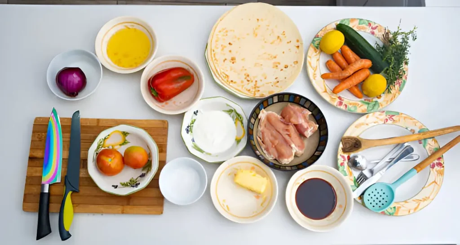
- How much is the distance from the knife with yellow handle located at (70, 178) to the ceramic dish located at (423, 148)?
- 888 mm
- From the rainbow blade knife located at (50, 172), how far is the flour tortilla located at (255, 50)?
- 604 mm
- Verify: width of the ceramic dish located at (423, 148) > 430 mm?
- No
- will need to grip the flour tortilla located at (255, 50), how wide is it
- 247 mm
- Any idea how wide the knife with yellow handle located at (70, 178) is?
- 36 mm
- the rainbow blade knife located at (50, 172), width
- 40 mm
